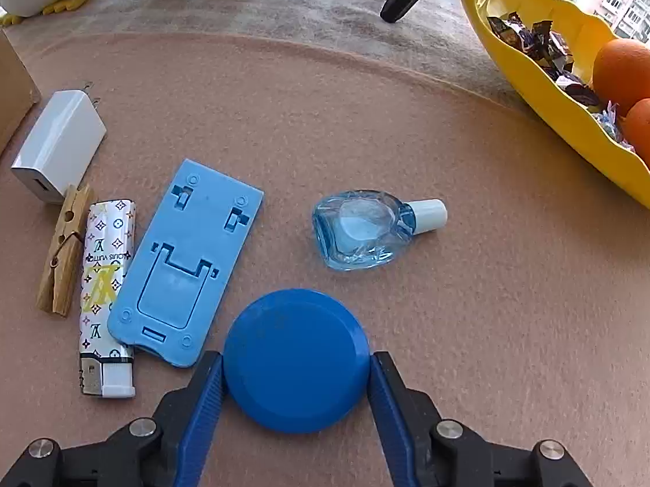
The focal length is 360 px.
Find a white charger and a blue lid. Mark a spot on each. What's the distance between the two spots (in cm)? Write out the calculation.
White charger: at (56, 152), depth: about 12.7 cm
Blue lid: at (298, 353), depth: about 11.2 cm
Gap across the image: about 13.2 cm
Depth gap = 12.7 - 11.2 = 1.5 cm
Straight-line distance = sqrt(gap across the image^2 + depth gap^2) = sqrt(13.2^2 + 1.5^2) = 13.3 cm
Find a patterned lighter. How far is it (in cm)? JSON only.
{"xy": [105, 368], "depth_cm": 11.5}
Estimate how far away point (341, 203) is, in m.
0.13
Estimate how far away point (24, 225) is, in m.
0.14
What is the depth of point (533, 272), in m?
0.14
